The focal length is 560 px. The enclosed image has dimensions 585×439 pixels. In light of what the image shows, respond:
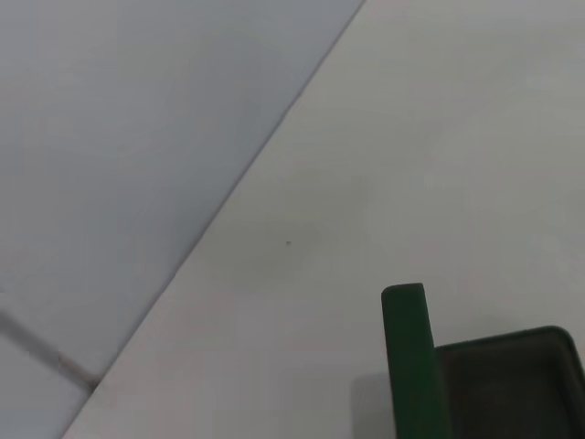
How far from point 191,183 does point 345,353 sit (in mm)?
163

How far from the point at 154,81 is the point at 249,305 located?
0.513 ft

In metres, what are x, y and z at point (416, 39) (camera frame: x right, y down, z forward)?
(0.109, -0.154, 0.473)

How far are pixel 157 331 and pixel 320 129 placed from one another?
0.20m

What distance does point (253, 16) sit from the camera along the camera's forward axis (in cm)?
40.9

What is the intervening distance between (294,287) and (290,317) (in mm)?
22

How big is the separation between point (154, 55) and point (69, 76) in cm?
6.0

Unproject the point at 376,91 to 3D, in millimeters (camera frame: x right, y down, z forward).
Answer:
(73, -106, 453)

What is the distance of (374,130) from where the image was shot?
427 mm

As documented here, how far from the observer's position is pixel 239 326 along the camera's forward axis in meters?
0.36

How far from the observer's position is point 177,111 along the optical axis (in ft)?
1.22

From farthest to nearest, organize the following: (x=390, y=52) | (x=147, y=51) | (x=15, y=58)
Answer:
(x=390, y=52), (x=147, y=51), (x=15, y=58)

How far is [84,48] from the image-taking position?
0.31 meters

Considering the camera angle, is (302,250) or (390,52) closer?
(302,250)

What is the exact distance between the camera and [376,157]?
408mm

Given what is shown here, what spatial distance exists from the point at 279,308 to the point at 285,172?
0.393ft

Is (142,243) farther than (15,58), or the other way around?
(142,243)

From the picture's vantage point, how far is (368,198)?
0.39m

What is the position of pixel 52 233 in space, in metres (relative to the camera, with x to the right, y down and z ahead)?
(-0.134, 0.007, 0.323)

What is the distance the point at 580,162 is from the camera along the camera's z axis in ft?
1.13

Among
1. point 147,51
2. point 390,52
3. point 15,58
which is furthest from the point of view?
point 390,52

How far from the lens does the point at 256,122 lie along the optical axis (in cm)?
44.0

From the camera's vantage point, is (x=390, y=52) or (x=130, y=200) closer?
(x=130, y=200)
